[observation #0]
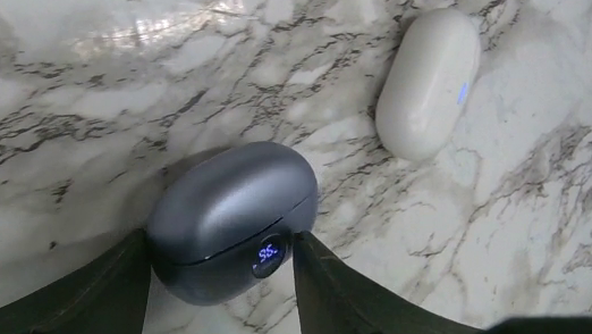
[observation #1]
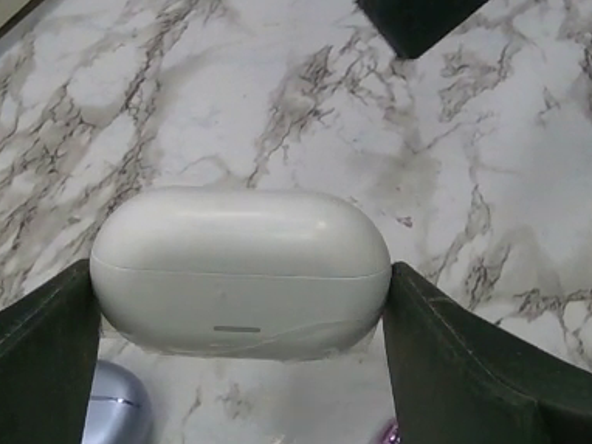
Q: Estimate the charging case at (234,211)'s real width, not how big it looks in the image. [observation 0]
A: 4.3 centimetres
